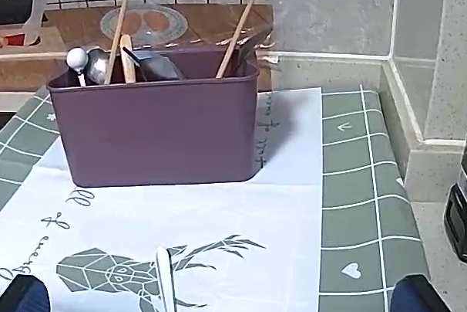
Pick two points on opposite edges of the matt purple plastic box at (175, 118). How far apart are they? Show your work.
Actual span ≈ 18.1 cm
Edge pixels: (61, 139), (257, 104)
Span in the image = √((257 - 61)² + (139 - 104)²) = 199 px
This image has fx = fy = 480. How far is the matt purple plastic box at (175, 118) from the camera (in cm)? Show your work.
Depth = focal length · actual span / span in the image = 480 · 18.1 / 199 = 43.7 cm
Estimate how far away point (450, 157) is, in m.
0.383
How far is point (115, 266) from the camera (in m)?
0.361
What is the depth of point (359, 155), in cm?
44.6
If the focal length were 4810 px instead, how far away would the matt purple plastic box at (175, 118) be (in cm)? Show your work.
Depth = focal length · actual span / span in the image = 4810 · 18.1 / 199 = 437.5 cm
